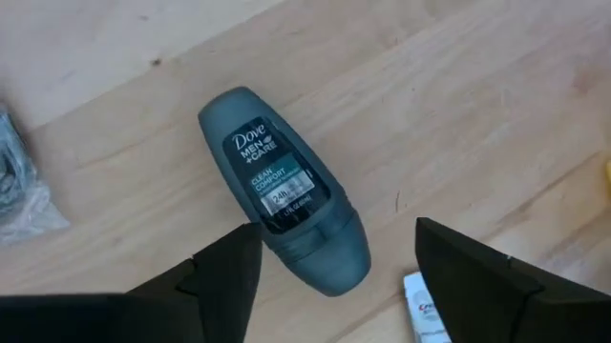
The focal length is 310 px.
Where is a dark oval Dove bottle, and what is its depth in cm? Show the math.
Position in the image: (289, 193)
Edges: (223, 94), (352, 288)
Apparent span = sqrt((352 - 223)^2 + (288 - 94)^2) = 233 px
Actual span: about 11.0 cm
Depth = focal length * actual span / apparent span = 310 * 11.0 / 233 = 14.6 cm
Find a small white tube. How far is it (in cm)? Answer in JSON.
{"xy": [430, 329], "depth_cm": 19.6}
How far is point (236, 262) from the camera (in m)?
0.079
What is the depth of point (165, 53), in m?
0.148
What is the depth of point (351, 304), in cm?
19.5
